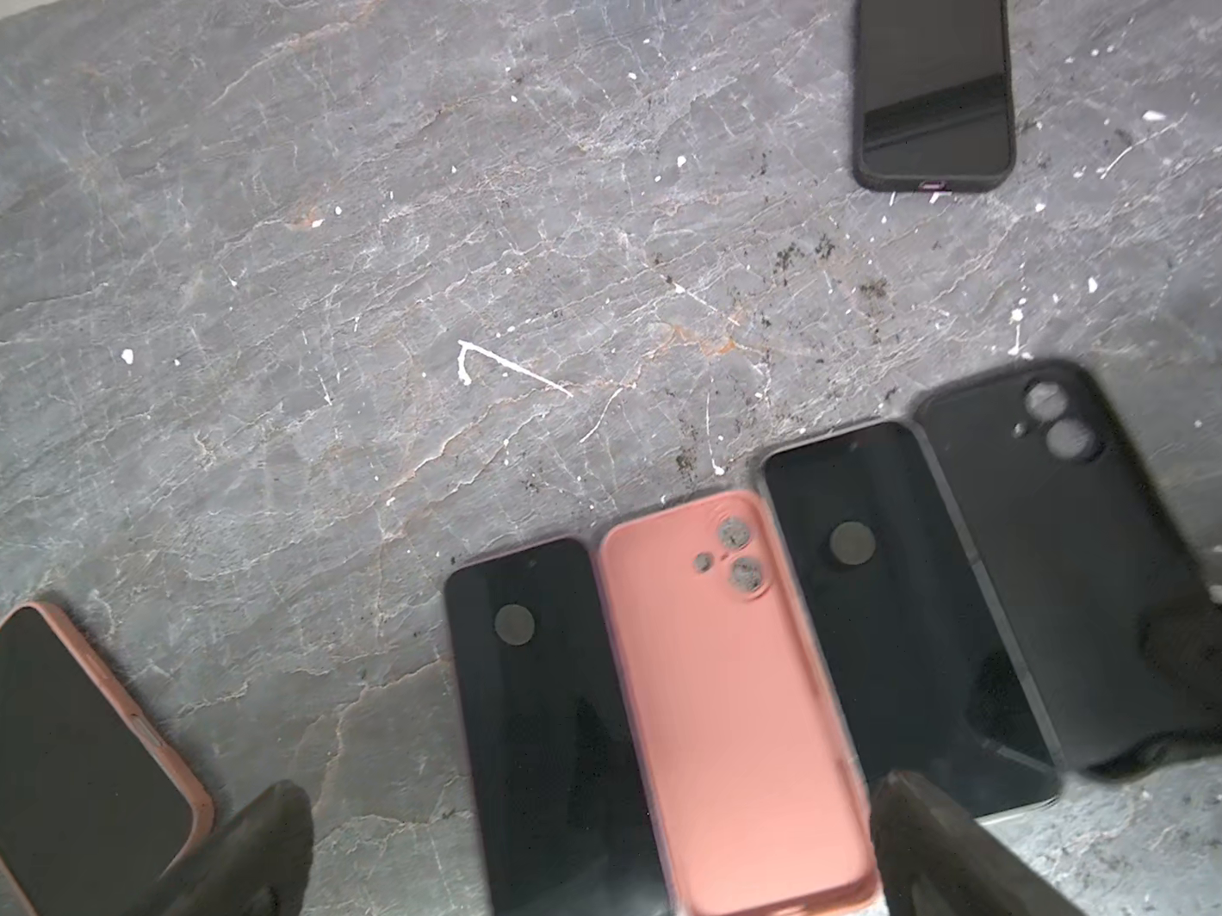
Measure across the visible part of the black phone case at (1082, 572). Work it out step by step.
Actual size ≈ 7.6 cm
Edges: (1002, 608), (1177, 531)
Size in pixels = √((1177 − 1002)² + (608 − 531)²) = 191 px
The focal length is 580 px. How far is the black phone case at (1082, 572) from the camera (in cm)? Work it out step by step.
Depth = focal length × actual size ÷ size in pixels = 580 × 7.6 ÷ 191 = 23.1 cm
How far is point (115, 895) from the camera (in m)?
0.237
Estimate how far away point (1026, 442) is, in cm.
25.1
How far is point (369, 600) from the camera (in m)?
0.271
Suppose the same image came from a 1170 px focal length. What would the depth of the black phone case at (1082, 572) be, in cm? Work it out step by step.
Depth = focal length × actual size ÷ size in pixels = 1170 × 7.6 ÷ 191 = 46.6 cm
